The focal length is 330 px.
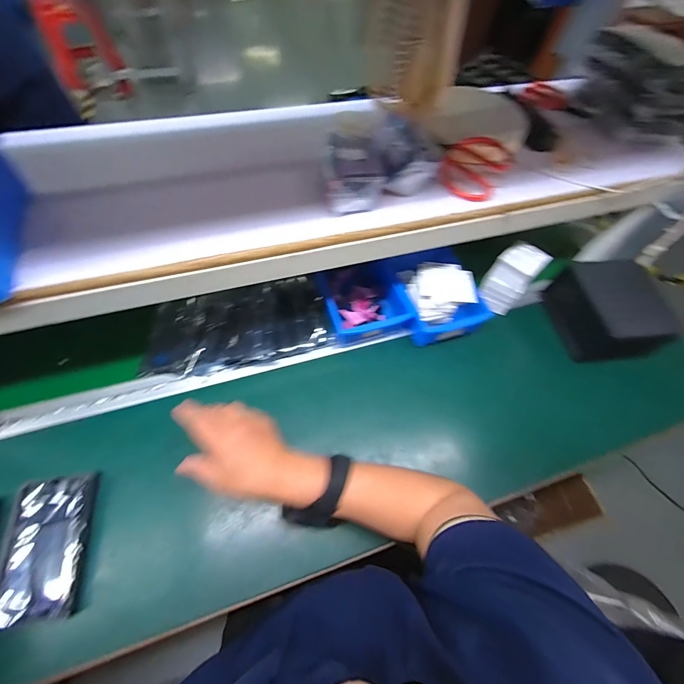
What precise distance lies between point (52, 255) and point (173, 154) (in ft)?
0.82

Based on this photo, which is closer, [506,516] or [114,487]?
[114,487]

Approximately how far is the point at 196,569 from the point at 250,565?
7.0 centimetres

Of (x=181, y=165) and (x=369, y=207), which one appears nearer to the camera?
(x=369, y=207)

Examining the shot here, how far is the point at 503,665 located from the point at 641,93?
75.6 cm

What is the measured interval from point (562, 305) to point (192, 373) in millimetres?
668

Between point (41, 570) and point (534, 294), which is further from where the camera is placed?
point (534, 294)

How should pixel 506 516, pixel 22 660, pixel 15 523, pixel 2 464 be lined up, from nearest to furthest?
pixel 22 660 → pixel 15 523 → pixel 2 464 → pixel 506 516

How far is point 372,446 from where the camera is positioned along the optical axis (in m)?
0.51

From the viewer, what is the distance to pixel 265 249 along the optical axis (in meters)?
0.39

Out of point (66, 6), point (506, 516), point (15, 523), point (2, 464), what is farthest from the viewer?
point (66, 6)

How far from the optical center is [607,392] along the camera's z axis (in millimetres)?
566

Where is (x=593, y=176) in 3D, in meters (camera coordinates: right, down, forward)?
(0.389, -0.255, 0.512)

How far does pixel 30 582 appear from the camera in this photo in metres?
0.39

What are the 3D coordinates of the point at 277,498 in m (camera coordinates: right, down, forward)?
(-0.070, 0.169, 0.360)

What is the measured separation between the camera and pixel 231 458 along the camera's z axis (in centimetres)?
35.8

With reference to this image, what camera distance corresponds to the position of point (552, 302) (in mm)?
632

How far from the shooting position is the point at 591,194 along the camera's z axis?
504 millimetres

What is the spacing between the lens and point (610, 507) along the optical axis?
0.94m

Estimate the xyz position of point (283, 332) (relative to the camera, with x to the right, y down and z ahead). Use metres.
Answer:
(-0.099, -0.016, 0.560)

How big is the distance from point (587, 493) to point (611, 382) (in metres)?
0.49

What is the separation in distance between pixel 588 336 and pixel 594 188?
24.2 centimetres

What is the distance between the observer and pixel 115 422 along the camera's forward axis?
0.51m
